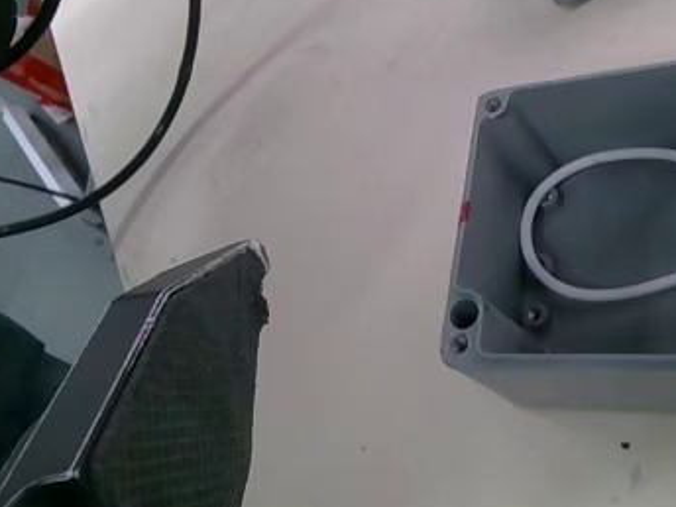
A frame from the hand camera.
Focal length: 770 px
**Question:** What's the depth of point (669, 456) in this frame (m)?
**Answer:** 0.180 m

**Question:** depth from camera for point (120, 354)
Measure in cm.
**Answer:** 7.6 cm

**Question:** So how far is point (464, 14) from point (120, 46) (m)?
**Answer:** 0.177 m

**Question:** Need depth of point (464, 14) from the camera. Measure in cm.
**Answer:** 27.5 cm

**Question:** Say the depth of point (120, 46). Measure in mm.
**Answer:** 371 mm

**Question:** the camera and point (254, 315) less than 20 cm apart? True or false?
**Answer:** true

